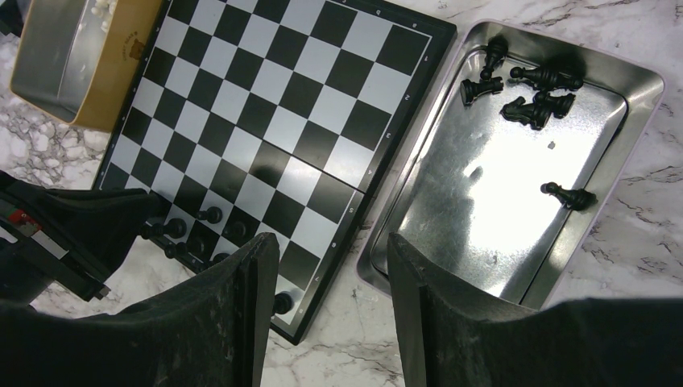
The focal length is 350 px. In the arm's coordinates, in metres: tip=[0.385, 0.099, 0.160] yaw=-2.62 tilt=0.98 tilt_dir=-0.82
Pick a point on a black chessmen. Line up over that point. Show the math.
Black chessmen: at (473, 89)
Going straight down, the gripper lands at: (390, 231)
Gap right in the picture ≈ 0.063 m
Gap up in the picture ≈ 0.102 m
Picture right, in the arm's axes = (cos(yaw), sin(yaw)) = (cos(-2.62), sin(-2.62)) = (-0.867, -0.498)
Picture up, in the arm's axes = (-sin(yaw), cos(yaw)) = (0.498, -0.867)
Move = gap right × picture right + gap up × picture up = 0.063 × (-0.867, -0.498) + 0.102 × (0.498, -0.867) = (-0.004, -0.120) m
Target = tip + move = (0.385, 0.099) + (-0.004, -0.120) = (0.381, -0.021) m
Distance to move = √((-0.004)² + (-0.120)²) = 0.120 m
Already lined up (within 0.02 m)? 0.120 ≥ 0.02, so no
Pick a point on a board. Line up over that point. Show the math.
Board: at (280, 84)
Going straight down, the gripper lands at: (390, 231)
Gap right in the picture ≈ -0.092 m
Gap up in the picture ≈ 0.125 m
Picture right, in the arm's axes = (cos(yaw), sin(yaw)) = (cos(-2.62), sin(-2.62)) = (-0.867, -0.498)
Picture up, in the arm's axes = (-sin(yaw), cos(yaw)) = (0.498, -0.867)
Move = gap right × picture right + gap up × picture up = -0.092 × (-0.867, -0.498) + 0.125 × (0.498, -0.867) = (0.142, -0.063) m
Target = tip + move = (0.385, 0.099) + (0.142, -0.063) = (0.527, 0.036) m
Distance to move = √(0.142² + (-0.063)²) = 0.155 m
Already lined up (within 0.02 m)? 0.155 ≥ 0.02, so no
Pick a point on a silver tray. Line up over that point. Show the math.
Silver tray: at (463, 201)
Going straight down, the gripper lands at: (390, 231)
Gap right in the picture ≈ 0.053 m
Gap up in the picture ≈ 0.022 m
Picture right, in the arm's axes = (cos(yaw), sin(yaw)) = (cos(-2.62), sin(-2.62)) = (-0.867, -0.498)
Picture up, in the arm's axes = (-sin(yaw), cos(yaw)) = (0.498, -0.867)
Move = gap right × picture right + gap up × picture up = 0.053 × (-0.867, -0.498) + 0.022 × (0.498, -0.867) = (-0.035, -0.045) m
Target = tip + move = (0.385, 0.099) + (-0.035, -0.045) = (0.350, 0.054) m
Distance to move = √((-0.035)² + (-0.045)²) = 0.057 m
Already lined up (within 0.02 m)? 0.057 ≥ 0.02, so no
